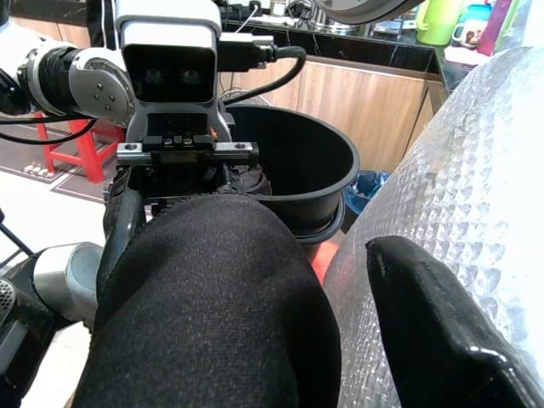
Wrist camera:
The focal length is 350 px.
[INFO] which farther point (267, 298) or point (174, 71): point (174, 71)
[INFO] camera-to-point (195, 257) distance: 7.9 cm
[INFO] point (448, 236) range from camera: 15.3 cm
[INFO] lens-to-point (396, 122) distance: 128.9 cm
